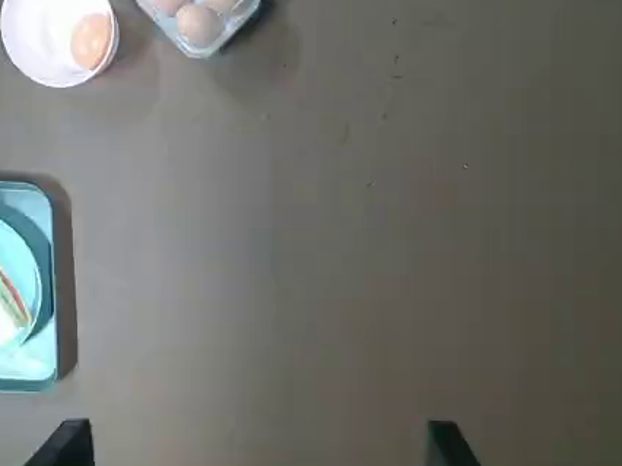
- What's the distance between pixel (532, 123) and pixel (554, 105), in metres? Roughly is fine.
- 0.03 m
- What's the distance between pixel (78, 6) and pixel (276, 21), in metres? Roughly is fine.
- 0.21 m
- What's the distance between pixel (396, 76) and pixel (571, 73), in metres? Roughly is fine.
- 0.18 m
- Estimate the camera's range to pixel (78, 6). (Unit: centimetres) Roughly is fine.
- 57 cm
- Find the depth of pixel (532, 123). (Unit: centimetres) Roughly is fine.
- 60 cm
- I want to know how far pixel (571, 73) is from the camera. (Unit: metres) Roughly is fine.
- 0.59 m
